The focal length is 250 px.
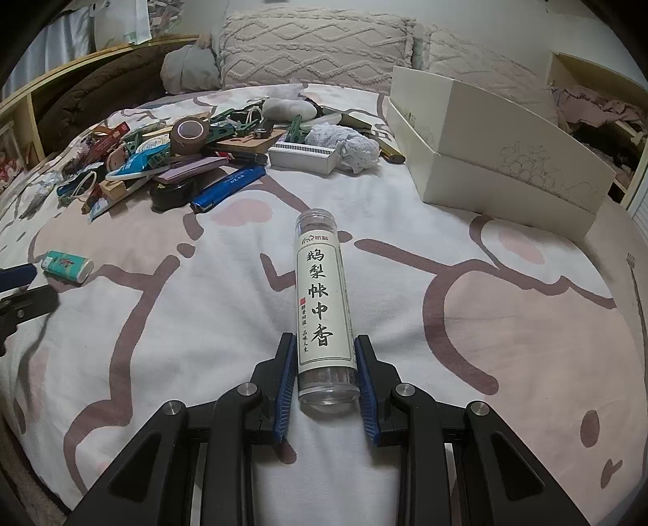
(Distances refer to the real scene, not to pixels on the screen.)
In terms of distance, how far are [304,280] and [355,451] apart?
7.6 cm

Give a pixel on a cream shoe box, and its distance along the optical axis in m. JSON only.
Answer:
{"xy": [500, 149], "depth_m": 0.161}

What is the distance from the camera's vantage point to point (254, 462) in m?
0.064

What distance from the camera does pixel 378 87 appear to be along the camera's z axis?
2.174 ft

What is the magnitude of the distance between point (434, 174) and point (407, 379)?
0.172 metres

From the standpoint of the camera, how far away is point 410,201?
20.5 centimetres

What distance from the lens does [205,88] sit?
0.733 m

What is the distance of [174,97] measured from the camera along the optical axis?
2.252 ft

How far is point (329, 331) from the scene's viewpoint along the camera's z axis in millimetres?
97

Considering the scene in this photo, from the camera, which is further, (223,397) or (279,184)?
(279,184)

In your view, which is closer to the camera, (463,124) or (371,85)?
(463,124)

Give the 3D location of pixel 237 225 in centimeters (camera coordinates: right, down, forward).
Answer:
(-5.6, -2.5, 15.8)

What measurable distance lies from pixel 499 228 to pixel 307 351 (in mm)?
201

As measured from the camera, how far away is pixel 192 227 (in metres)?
0.157

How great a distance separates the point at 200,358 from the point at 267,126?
0.904 feet

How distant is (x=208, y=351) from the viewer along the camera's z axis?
9.4 cm

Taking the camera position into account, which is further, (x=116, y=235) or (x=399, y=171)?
(x=399, y=171)

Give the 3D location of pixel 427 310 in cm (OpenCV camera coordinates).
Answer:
(5.2, 2.4, 11.8)
